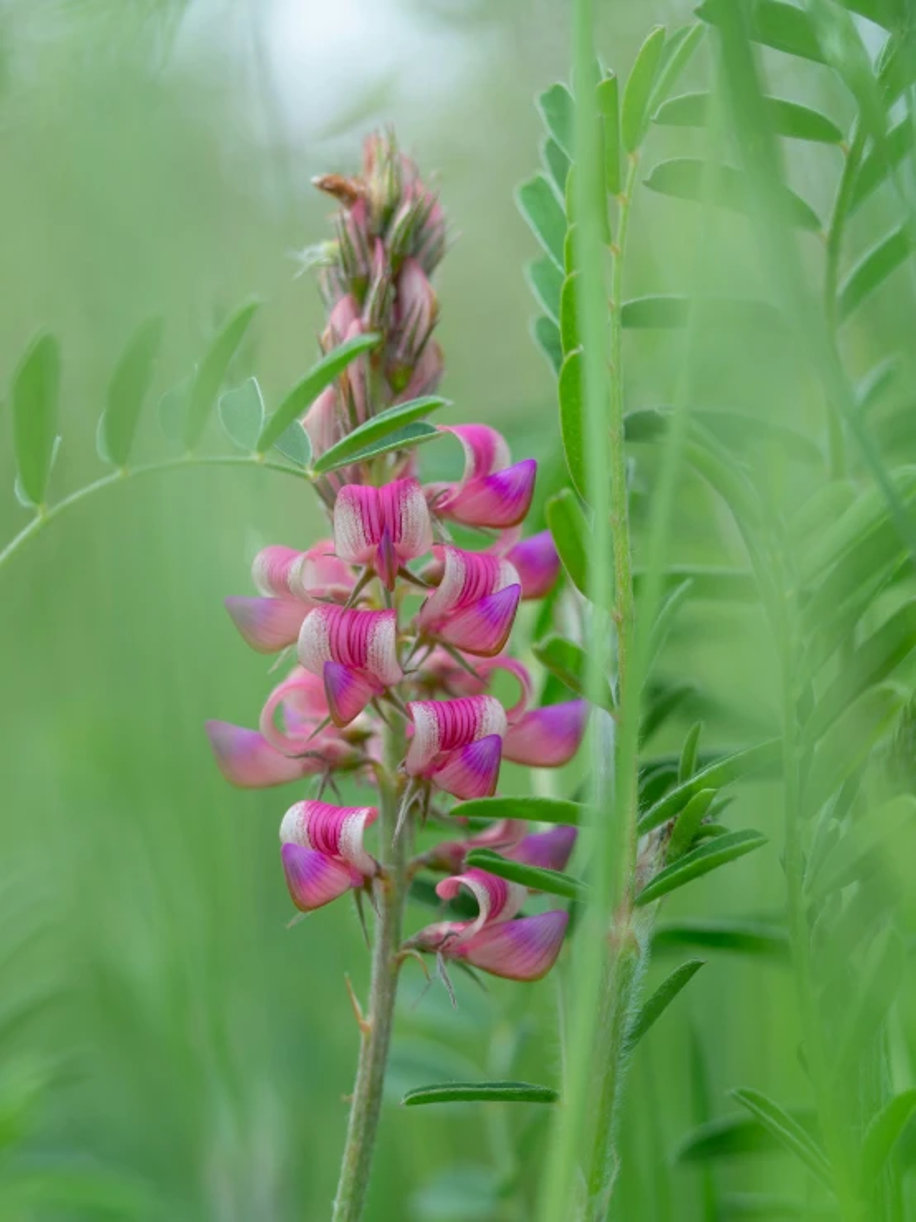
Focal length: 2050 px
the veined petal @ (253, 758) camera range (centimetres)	20.7
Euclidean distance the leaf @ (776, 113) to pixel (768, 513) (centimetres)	4.2
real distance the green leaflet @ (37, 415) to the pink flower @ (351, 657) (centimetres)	4.1
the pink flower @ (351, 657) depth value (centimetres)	19.1
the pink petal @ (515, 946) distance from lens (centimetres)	19.4
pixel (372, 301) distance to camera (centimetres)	20.2
